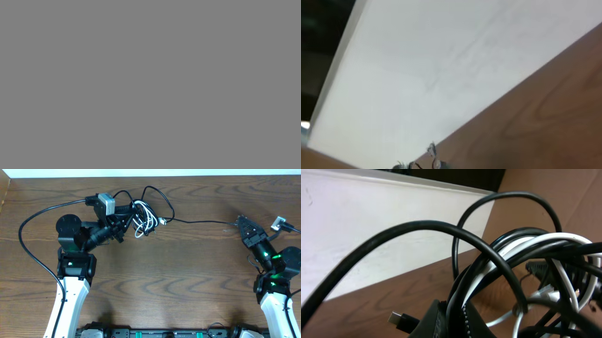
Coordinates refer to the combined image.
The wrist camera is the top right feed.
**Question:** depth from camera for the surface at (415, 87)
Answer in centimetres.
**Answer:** The camera is 68 cm from the surface at (415, 87).

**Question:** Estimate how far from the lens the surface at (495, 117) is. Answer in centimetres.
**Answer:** The camera is 64 cm from the surface at (495, 117).

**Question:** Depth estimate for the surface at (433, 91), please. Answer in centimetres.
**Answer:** Around 69 cm.

